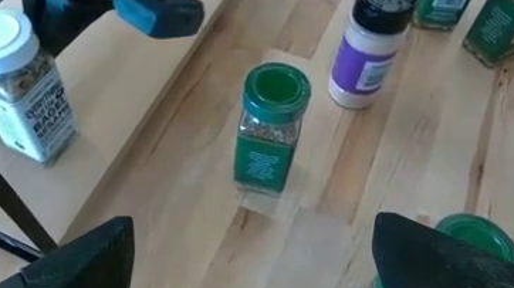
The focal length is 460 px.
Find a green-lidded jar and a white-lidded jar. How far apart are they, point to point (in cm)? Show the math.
Green-lidded jar: pixel (277, 84), depth ~ 30.3 cm
White-lidded jar: pixel (14, 77), depth ~ 26.4 cm
Difference across the image ~ 15.7 cm
Depth difference = 30.3 - 26.4 = 3.9 cm
Total distance = sqrt(difference across the image**2 + depth difference**2) = sqrt(15.7**2 + 3.9**2) = 16.2 cm
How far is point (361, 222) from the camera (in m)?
0.364
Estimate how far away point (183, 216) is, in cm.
36.8
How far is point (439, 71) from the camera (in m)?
0.454
